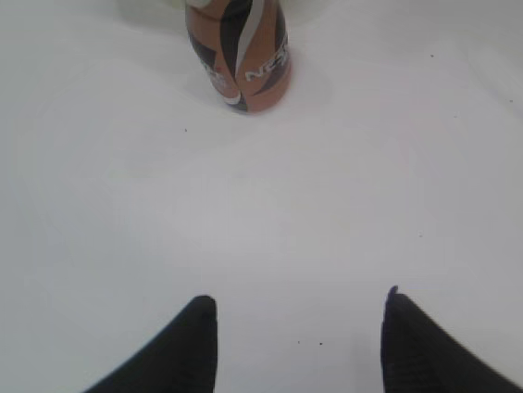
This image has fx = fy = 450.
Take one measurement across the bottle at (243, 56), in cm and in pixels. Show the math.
Real size ≈ 5.6 cm
Opposite edges: (198, 56), (288, 56)
Size in pixels = 288 − 198 = 90 px
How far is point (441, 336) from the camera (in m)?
0.10
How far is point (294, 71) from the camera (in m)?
0.34
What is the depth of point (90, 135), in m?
0.34
